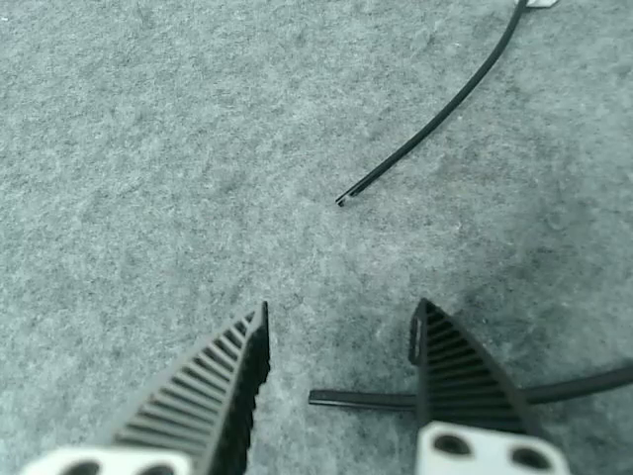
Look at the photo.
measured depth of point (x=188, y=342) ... 18.2 cm.
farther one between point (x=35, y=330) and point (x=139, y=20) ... Point (x=139, y=20).
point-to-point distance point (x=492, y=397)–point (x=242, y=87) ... 19.5 cm.
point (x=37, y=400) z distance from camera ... 18.7 cm.
